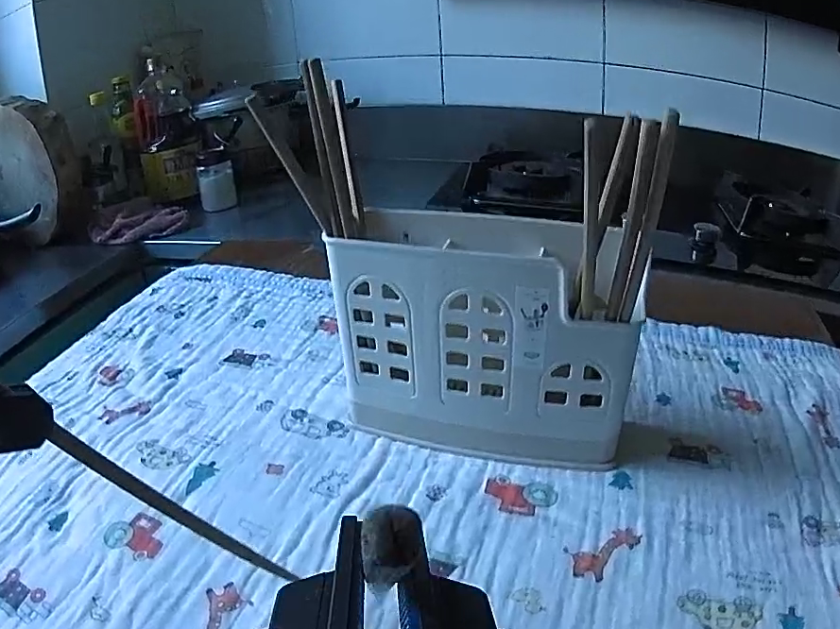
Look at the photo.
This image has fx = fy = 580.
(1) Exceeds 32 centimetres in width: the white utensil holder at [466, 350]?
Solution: no
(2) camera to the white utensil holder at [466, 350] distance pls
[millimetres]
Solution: 342 millimetres
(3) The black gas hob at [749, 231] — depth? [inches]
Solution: 28.6 inches
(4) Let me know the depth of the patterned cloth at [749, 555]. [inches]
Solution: 11.0 inches
